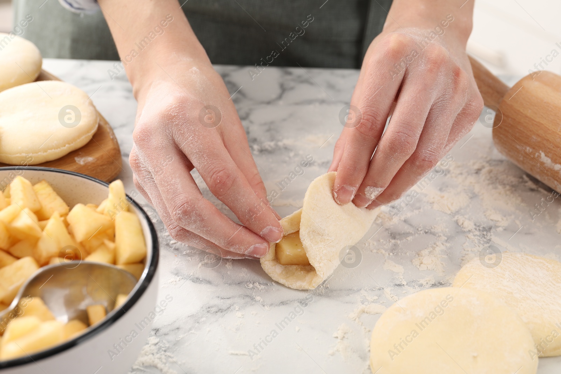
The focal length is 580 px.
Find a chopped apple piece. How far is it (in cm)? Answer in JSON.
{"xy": [128, 239], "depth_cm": 26.6}
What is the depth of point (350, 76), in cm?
54.9
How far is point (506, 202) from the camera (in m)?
0.412
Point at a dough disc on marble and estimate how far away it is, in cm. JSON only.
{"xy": [319, 235], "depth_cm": 33.7}
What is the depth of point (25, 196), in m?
0.280
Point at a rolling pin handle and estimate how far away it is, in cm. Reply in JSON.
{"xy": [488, 84], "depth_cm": 45.3}
